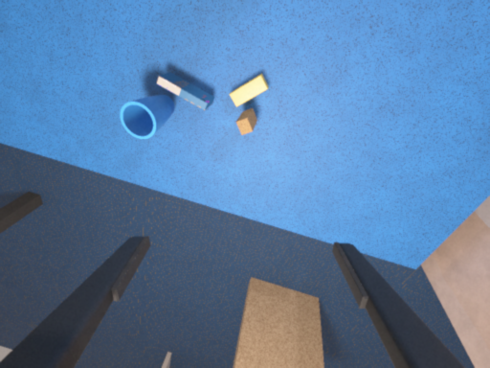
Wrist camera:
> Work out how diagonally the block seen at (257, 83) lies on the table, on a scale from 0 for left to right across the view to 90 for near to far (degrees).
31°
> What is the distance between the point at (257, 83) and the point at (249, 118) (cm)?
5.9 cm
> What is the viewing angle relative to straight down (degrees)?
34°
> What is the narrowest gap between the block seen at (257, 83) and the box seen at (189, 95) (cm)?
3.2 cm
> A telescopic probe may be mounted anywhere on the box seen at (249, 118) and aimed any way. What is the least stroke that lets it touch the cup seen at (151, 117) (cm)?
12.5 cm
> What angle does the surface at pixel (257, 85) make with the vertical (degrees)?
90°
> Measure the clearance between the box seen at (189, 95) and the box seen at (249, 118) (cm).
5.7 cm
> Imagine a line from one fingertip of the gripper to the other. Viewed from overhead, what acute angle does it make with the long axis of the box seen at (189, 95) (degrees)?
25°
